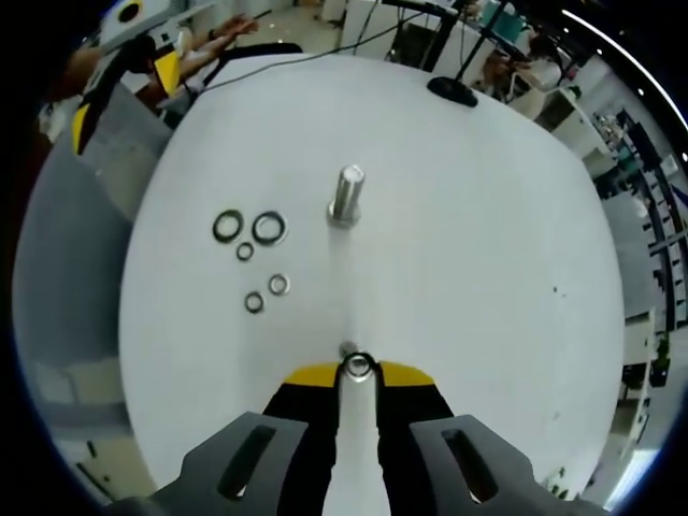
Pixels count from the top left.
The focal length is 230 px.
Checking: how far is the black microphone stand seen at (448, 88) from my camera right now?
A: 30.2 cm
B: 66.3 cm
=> A
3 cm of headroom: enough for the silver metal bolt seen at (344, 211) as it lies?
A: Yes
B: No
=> B
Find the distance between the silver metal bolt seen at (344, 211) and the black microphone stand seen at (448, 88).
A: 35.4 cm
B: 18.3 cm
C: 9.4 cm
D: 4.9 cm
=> A
